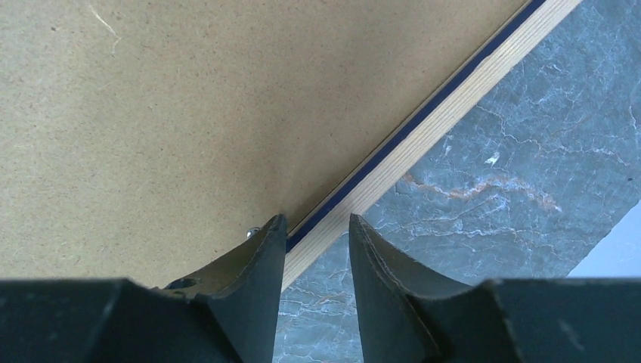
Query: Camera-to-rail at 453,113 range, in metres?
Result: 0.161 m
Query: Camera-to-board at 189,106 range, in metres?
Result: 0.119 m
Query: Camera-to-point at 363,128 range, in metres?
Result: 0.150 m
